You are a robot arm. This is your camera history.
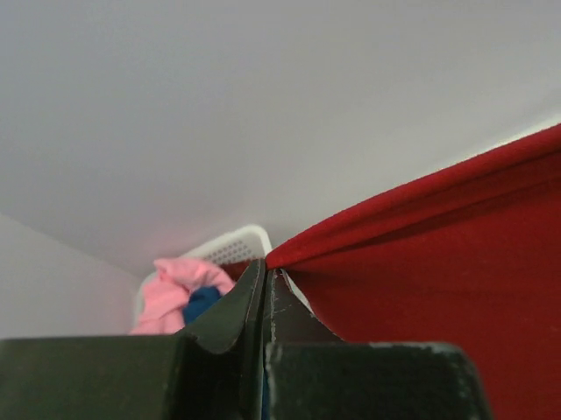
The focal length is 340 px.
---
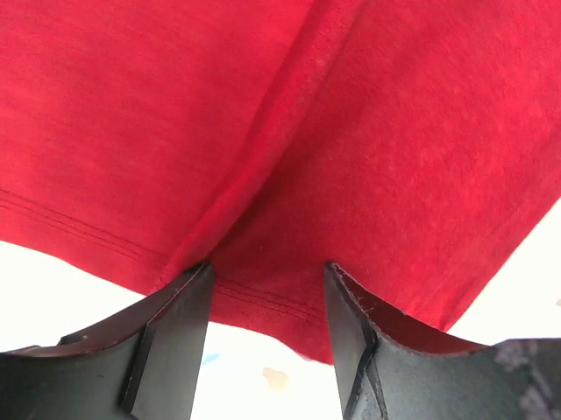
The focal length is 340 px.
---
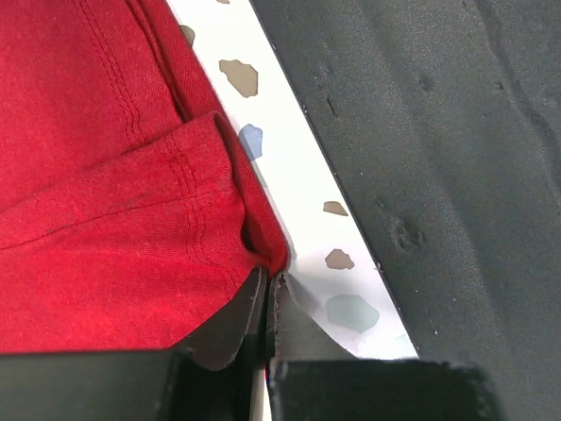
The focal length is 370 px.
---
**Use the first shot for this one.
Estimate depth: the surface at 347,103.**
Roughly 42.6cm from the viewpoint.

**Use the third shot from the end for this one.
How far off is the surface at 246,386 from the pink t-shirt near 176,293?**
My estimate is 52.9cm.

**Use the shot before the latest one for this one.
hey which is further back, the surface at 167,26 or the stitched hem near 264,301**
That would be the stitched hem near 264,301.

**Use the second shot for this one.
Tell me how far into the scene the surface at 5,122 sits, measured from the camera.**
Roughly 12.4cm from the viewpoint.

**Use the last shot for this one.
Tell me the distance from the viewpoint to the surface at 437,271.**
The surface at 437,271 sits about 13.1cm away.

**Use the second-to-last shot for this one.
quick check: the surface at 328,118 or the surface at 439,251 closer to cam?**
It's the surface at 328,118.

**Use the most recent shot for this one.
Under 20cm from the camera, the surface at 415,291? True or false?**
True.

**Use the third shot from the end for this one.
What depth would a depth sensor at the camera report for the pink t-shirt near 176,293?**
The depth is 55.3cm.

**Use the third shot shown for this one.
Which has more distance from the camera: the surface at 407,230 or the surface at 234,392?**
The surface at 407,230 lies farther out.

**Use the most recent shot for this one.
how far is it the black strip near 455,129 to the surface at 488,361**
I'd say 8.4cm.

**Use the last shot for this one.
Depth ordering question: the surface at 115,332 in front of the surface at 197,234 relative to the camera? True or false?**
False.

